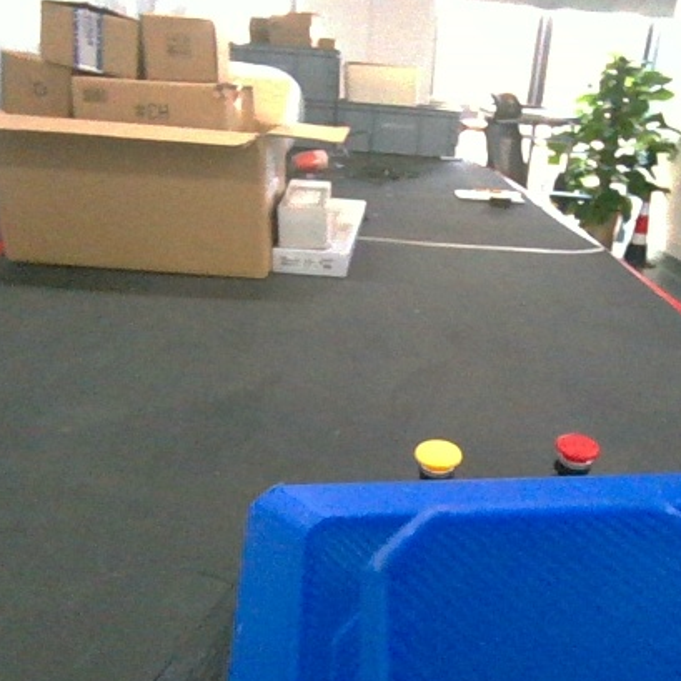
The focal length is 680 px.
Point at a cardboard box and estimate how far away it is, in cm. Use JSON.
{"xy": [90, 39], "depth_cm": 108.3}
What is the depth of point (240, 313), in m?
1.049
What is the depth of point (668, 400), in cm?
88.8
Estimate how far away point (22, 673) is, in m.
0.434
